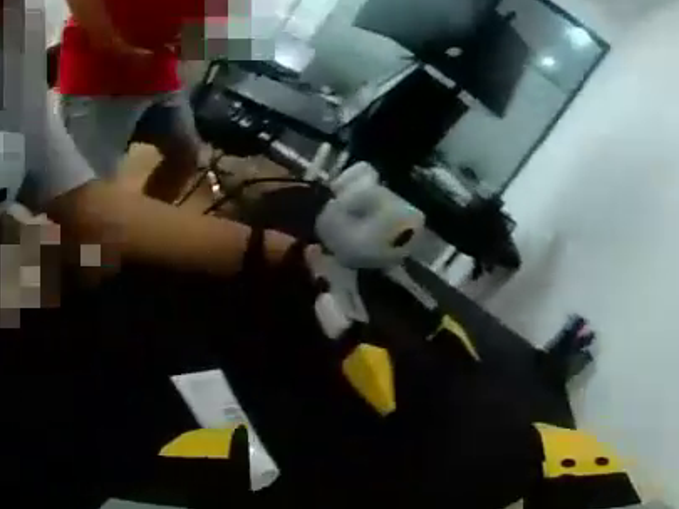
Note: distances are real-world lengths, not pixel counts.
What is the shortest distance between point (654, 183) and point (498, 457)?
0.814m

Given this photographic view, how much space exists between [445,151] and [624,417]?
7.590 feet

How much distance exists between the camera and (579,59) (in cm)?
182.4

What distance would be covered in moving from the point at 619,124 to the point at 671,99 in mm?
341

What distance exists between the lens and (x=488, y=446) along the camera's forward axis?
363 millimetres

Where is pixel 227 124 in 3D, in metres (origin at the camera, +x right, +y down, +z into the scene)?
(-0.614, -0.686, 1.746)

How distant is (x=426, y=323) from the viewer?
32.7 centimetres

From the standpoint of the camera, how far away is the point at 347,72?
8.066 ft

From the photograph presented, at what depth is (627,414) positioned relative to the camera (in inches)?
14.98

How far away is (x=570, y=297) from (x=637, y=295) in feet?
0.879

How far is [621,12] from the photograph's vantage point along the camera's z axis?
1332 mm

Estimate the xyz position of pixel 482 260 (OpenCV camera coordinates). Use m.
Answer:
(0.563, 0.021, 1.333)

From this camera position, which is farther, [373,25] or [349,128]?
[373,25]

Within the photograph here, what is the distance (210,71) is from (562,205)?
2.024m

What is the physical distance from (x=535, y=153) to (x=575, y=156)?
2.921 ft

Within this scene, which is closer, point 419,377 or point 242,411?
point 242,411

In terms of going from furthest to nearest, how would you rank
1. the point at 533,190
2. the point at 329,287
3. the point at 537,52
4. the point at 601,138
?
the point at 537,52, the point at 533,190, the point at 601,138, the point at 329,287

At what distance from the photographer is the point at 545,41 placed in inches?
74.11

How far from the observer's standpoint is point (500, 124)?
2225 millimetres

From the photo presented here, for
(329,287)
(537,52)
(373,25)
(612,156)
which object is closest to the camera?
(329,287)

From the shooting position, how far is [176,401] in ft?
0.803

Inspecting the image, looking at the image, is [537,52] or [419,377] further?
[537,52]

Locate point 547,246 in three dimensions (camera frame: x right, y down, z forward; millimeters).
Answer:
(745, -33, 1127)
